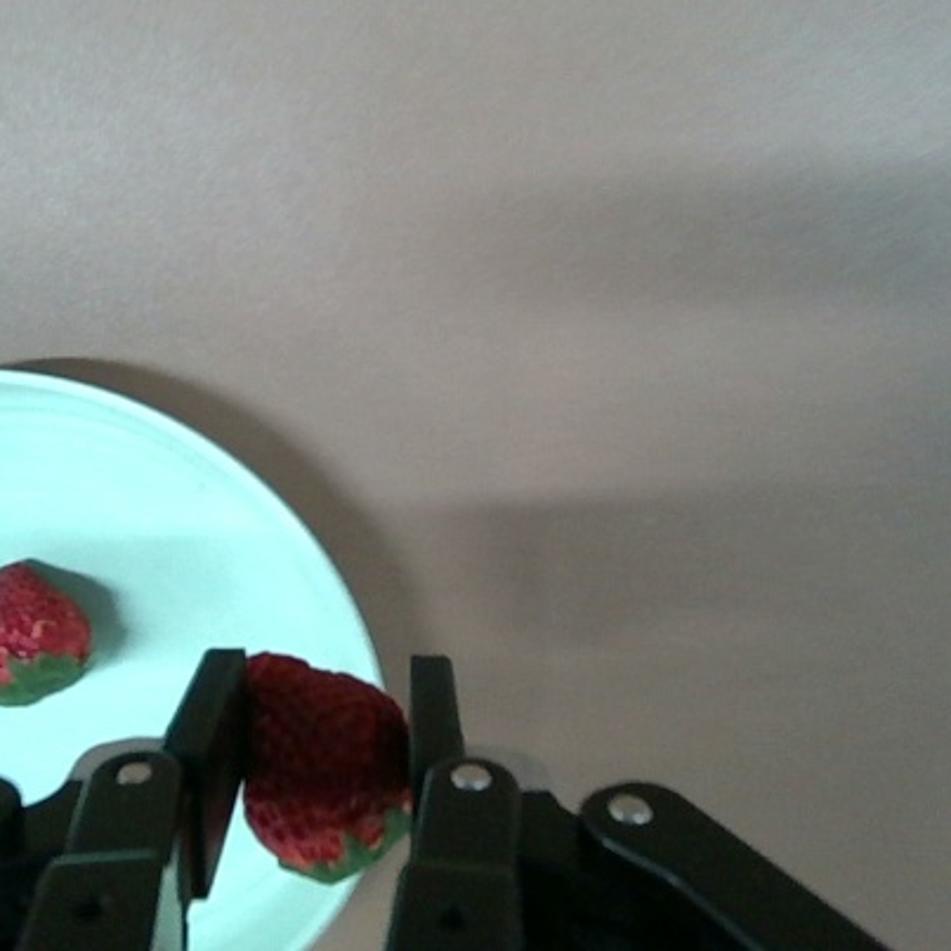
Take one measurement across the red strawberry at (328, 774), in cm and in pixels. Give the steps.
Real size ≈ 3.3 cm
Endpoints: (328, 671), (328, 881)
Size in the image = 881 - 671 = 210 px
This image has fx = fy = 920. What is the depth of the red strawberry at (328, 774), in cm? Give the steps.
Depth = focal length × real size / size in the image = 920 × 3.3 / 210 = 14.5 cm
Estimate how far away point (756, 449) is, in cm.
24.1
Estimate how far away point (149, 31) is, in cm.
23.1
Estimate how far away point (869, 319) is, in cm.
23.2
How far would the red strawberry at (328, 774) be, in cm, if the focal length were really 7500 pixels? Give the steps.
Depth = focal length × real size / size in the image = 7500 × 3.3 / 210 = 117.9 cm
